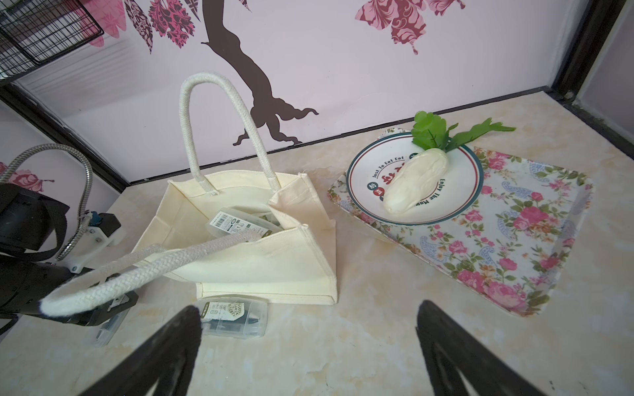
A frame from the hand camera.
The bag at (280, 268): which way does the white radish at (421, 172) have to move to get there, right or left?

Left.

If the bag at (280, 268) were slid to the white radish at (421, 172), which way would it move in the image, down or up?

Up.

Is the white radish at (421, 172) more than 0.08m in width? (Y/N)

N.

